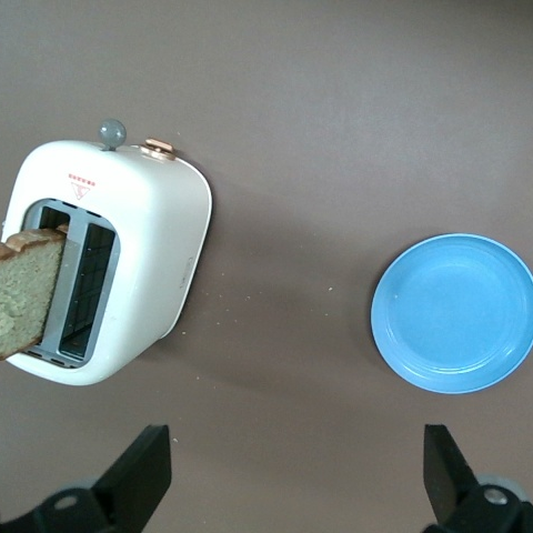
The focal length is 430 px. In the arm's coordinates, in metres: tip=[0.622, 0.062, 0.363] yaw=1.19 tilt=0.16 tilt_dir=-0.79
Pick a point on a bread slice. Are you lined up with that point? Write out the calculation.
Bread slice: pixel (12, 274)
Where the gripper would land: (336, 250)
Gap right in the picture ≈ -0.245 m
Gap up in the picture ≈ 0.023 m (as if seen from straight overhead; perspective puts the point's pixel below the landing spot)
Picture right, in the arm's axes = (cos(yaw), sin(yaw)) = (cos(1.19), sin(1.19)) = (0.372, 0.928)
Picture up, in the arm's axes = (-sin(yaw), cos(yaw)) = (-0.928, 0.372)
Move = gap right * picture right + gap up * picture up = -0.245 * (0.372, 0.928) + 0.023 * (-0.928, 0.372) = (-0.112, -0.219) m
New position = tip + move = (0.622, 0.062) + (-0.112, -0.219) = (0.510, -0.157) m
Length of the move = sqrt((-0.112)^2 + (-0.219)^2) = 0.246 m
Lined up (within 0.02 m)? 0.246 >= 0.02, so no
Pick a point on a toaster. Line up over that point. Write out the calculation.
Toaster: pixel (130, 205)
Where the gripper would land: (336, 250)
Gap right in the picture ≈ -0.168 m
Gap up in the picture ≈ 0.071 m
Picture right, in the arm's axes = (cos(yaw), sin(yaw)) = (cos(1.19), sin(1.19)) = (0.372, 0.928)
Picture up, in the arm's axes = (-sin(yaw), cos(yaw)) = (-0.928, 0.372)
Move = gap right * picture right + gap up * picture up = -0.168 * (0.372, 0.928) + 0.071 * (-0.928, 0.372) = (-0.128, -0.129) m
New position = tip + move = (0.622, 0.062) + (-0.128, -0.129) = (0.494, -0.067) m
Length of the move = sqrt((-0.128)^2 + (-0.129)^2) = 0.182 m
Already lined up (within 0.02 m)? 0.182 >= 0.02, so no
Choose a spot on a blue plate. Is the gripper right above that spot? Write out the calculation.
Blue plate: pixel (456, 305)
Where the gripper would land: (336, 250)
Gap right in the picture ≈ 0.148 m
Gap up in the picture ≈ -0.068 m
Picture right, in the arm's axes = (cos(yaw), sin(yaw)) = (cos(1.19), sin(1.19)) = (0.372, 0.928)
Picture up, in the arm's axes = (-sin(yaw), cos(yaw)) = (-0.928, 0.372)
Move = gap right * picture right + gap up * picture up = 0.148 * (0.372, 0.928) + (-0.068) * (-0.928, 0.372) = (0.118, 0.112) m
New position = tip + move = (0.622, 0.062) + (0.118, 0.112) = (0.740, 0.174) m
Length of the move = sqrt(0.118^2 + 0.112^2) = 0.163 m
Lined up (within 0.02 m)? 0.163 >= 0.02, so no
